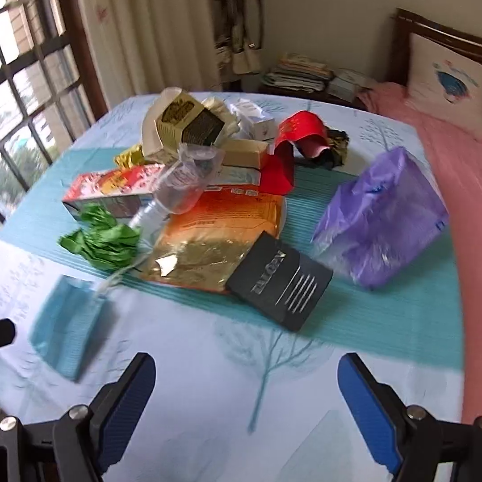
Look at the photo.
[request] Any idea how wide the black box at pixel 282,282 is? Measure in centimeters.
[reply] 7.1 cm.
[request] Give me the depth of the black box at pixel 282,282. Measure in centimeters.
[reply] 22.0 cm.
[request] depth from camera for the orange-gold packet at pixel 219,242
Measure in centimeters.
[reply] 24.0 cm.
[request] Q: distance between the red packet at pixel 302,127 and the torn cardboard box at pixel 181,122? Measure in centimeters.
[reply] 13.7 cm.
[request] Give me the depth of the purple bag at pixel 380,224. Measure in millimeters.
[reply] 219 mm.
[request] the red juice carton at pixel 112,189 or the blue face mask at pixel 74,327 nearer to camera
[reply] The blue face mask.
